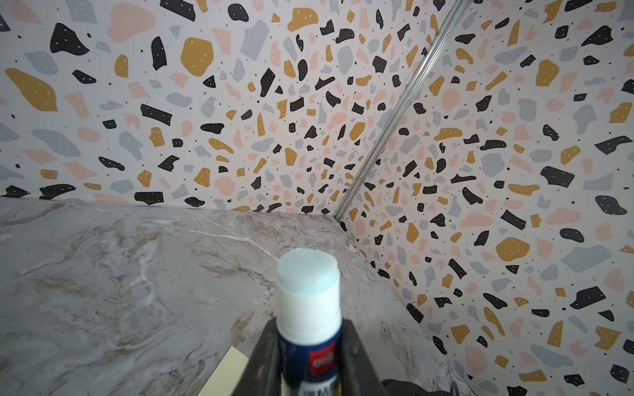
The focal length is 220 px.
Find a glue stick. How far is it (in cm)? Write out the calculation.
Location: (309, 311)
Opposite edges: (276, 322), (341, 322)
Size in pixels = 341 - 276 = 65 px
Real size ≈ 2.4 cm
Depth = focal length * real size / size in pixels = 220 * 2.4 / 65 = 8.1 cm
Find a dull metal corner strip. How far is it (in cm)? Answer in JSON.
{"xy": [454, 18], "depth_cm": 65.7}
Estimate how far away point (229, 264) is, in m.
0.50
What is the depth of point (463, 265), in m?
0.64
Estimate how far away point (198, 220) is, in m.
0.56
